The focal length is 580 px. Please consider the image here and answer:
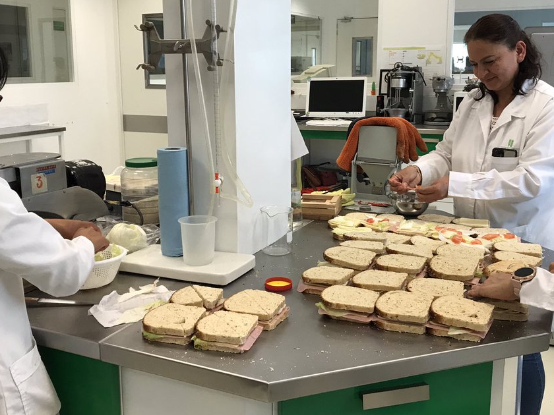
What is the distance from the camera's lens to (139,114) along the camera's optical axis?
20.0 ft

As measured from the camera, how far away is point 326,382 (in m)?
1.12

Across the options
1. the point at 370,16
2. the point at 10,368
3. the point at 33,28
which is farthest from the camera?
the point at 370,16

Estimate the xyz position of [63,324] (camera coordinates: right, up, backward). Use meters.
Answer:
(-0.49, -0.27, -1.35)

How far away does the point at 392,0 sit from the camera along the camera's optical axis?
4.89 meters

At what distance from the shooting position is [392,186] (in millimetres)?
2269

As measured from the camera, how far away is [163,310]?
133cm

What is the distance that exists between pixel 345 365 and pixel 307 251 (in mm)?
738

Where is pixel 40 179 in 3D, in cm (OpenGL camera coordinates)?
(-78, 9, -192)

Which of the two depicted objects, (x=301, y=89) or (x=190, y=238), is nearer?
(x=190, y=238)

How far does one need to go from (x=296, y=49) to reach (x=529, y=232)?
18.7 feet

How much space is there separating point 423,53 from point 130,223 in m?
3.65

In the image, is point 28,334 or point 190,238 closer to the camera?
point 28,334

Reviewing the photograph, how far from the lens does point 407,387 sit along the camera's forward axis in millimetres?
1222

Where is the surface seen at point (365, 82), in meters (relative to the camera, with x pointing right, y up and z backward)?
(0.79, 1.11, -5.07)

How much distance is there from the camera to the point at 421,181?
2337 millimetres

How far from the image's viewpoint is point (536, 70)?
2176 millimetres

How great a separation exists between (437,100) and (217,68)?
352 cm

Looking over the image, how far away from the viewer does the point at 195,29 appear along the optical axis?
1686 millimetres

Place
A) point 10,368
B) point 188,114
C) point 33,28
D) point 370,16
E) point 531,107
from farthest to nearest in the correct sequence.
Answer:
point 370,16
point 33,28
point 531,107
point 188,114
point 10,368

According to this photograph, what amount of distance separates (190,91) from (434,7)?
3.67 metres

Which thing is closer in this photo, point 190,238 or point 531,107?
point 190,238

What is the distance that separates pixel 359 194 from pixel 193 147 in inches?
77.7
